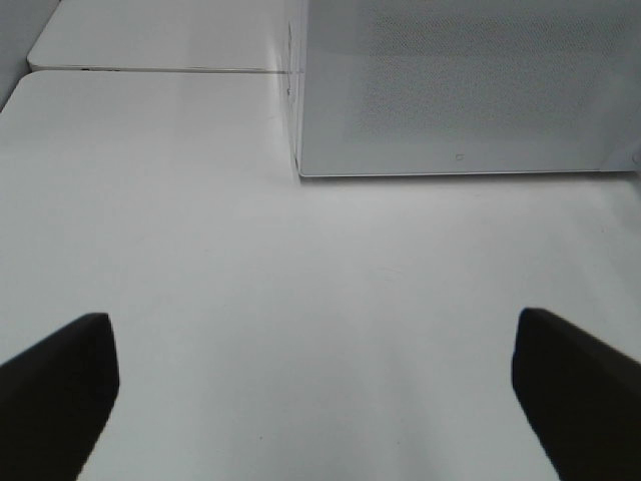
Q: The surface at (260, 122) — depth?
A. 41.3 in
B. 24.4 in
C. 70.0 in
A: B
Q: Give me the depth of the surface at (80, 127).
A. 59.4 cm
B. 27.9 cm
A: A
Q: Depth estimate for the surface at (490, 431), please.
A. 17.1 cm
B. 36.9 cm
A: B
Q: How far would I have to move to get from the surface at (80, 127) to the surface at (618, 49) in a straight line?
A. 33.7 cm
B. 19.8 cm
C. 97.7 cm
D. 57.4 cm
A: D
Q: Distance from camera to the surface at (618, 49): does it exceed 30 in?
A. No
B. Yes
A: A
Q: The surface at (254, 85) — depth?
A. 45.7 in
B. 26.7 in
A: B
